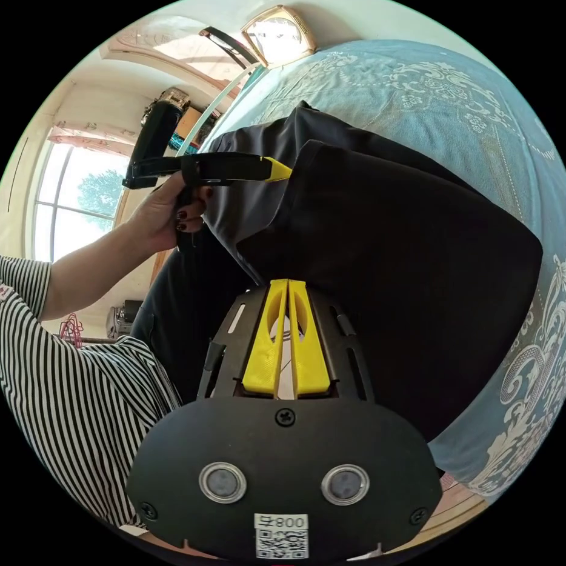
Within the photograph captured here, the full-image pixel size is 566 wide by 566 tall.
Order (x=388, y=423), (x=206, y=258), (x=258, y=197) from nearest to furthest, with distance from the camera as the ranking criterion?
(x=388, y=423), (x=258, y=197), (x=206, y=258)

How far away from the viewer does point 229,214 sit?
1.044 ft

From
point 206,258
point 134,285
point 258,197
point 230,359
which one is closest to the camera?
point 230,359

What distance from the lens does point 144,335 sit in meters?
0.31

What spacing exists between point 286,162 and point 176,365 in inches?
18.33

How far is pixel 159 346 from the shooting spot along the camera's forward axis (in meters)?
0.30

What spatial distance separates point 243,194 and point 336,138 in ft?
0.68

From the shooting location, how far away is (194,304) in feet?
1.21

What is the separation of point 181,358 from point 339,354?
0.38 meters

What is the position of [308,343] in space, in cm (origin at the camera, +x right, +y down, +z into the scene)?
(1.2, 2.8, 7.5)

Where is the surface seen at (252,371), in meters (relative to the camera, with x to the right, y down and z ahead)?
(-0.012, 0.036, 0.063)

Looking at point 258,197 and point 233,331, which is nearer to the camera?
point 233,331

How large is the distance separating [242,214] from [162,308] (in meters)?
0.28

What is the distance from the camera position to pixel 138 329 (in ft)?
1.03

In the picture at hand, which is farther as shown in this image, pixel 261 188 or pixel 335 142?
pixel 261 188

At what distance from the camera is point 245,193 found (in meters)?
0.32

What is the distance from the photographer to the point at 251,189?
309 mm

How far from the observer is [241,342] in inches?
2.92

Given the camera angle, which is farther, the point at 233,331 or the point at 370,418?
the point at 233,331

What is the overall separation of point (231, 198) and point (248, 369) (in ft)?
1.17

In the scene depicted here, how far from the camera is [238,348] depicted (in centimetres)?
7.2

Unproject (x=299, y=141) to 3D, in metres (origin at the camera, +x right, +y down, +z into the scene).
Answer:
(0.028, -0.237, 0.228)

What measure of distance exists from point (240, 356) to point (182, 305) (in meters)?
0.36
